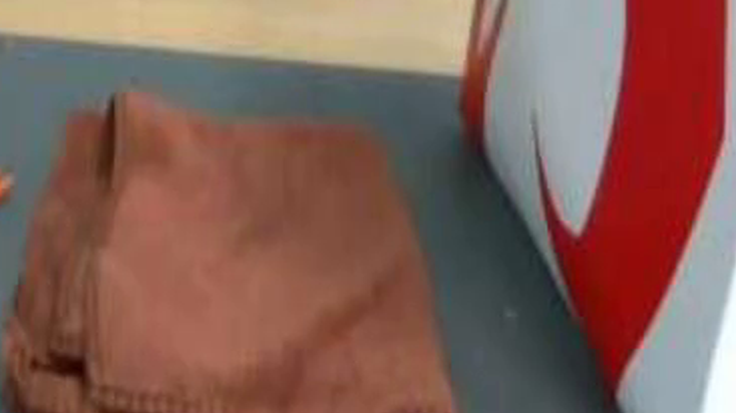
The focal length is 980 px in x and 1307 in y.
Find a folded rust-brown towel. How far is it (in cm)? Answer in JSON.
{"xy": [231, 289], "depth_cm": 33.7}
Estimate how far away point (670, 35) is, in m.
0.29
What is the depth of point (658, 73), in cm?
29.4
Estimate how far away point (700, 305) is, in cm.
27.2
